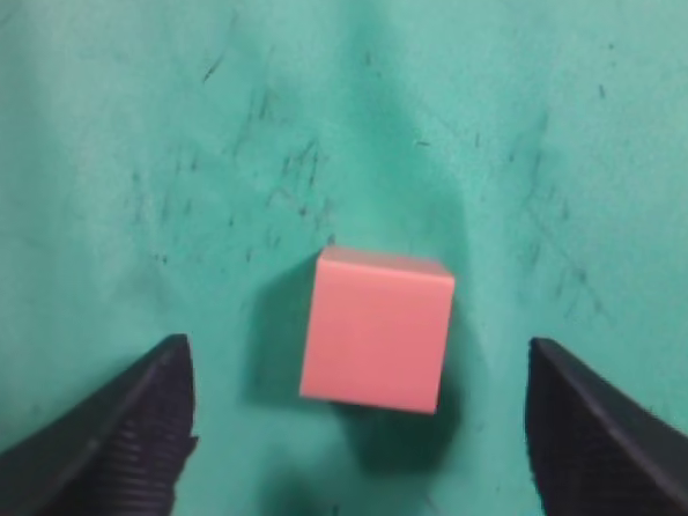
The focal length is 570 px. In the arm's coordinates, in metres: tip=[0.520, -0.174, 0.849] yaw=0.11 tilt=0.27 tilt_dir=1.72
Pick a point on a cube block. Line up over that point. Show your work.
Cube block: pixel (377, 331)
Going straight down, the gripper lands at: (356, 333)
Gap right in the picture: about 0.004 m
Gap up in the picture: about 0.000 m
Picture right, in the arm's axes = (cos(yaw), sin(yaw)) = (cos(0.11), sin(0.11)) = (0.994, 0.110)
Picture up, in the arm's axes = (-sin(yaw), cos(yaw)) = (-0.110, 0.994)
Move = gap right * picture right + gap up * picture up = 0.004 * (0.994, 0.110) + 0.000 * (-0.110, 0.994) = (0.004, 0.000) m
New position = tip + move = (0.520, -0.174) + (0.004, 0.000) = (0.524, -0.174) m
Length of the move = sqrt(0.004^2 + 0.000^2) = 0.004 m
Already lined up (within 0.02 m)? 0.004 < 0.02, so yes
